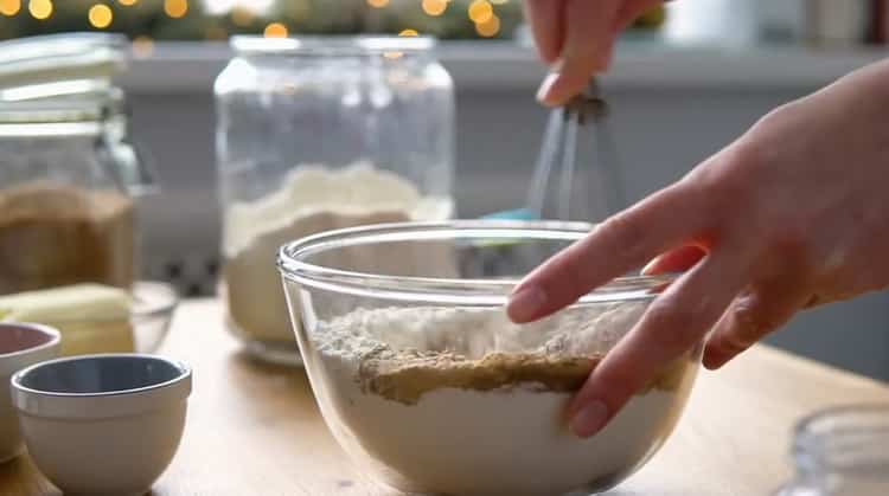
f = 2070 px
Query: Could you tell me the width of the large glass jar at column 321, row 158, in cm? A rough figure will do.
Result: 15 centimetres
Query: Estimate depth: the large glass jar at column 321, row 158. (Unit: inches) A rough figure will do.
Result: 48 inches
